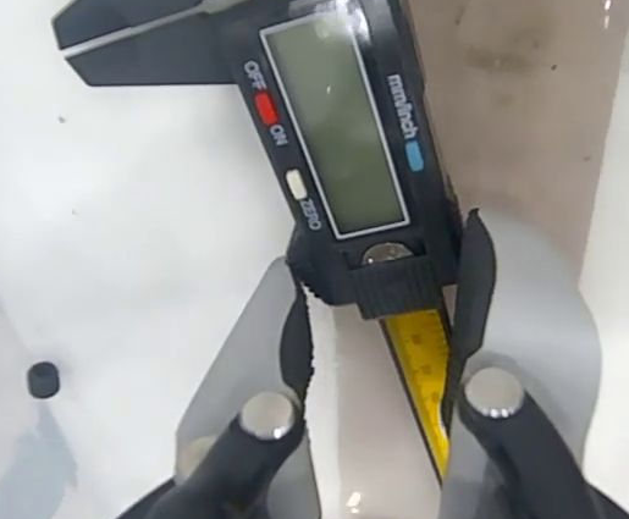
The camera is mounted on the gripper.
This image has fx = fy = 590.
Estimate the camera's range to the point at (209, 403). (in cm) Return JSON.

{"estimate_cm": 9.3}

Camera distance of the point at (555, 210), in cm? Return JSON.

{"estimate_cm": 11.9}

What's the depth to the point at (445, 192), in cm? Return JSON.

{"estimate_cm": 10.3}

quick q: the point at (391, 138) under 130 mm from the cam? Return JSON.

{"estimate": true}

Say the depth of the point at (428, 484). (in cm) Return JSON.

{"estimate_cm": 17.3}

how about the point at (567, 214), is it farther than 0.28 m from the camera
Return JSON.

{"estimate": false}

